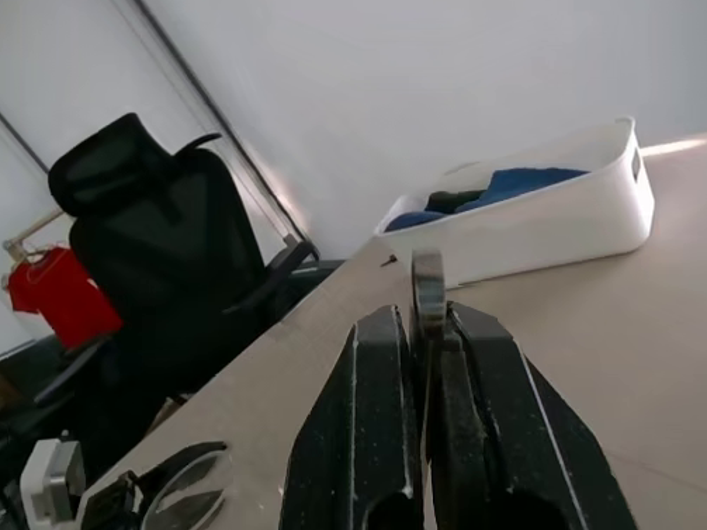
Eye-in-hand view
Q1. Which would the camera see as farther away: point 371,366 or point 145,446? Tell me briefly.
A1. Looks like point 145,446.

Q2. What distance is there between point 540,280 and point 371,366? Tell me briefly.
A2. Around 46.0 centimeters.

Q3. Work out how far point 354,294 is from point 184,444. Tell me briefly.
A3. Close to 27.7 centimeters.

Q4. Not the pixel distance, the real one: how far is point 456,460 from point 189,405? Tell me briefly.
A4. Approximately 74.2 centimeters.

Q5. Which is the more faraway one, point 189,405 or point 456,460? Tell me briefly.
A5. Point 189,405, I'd say.

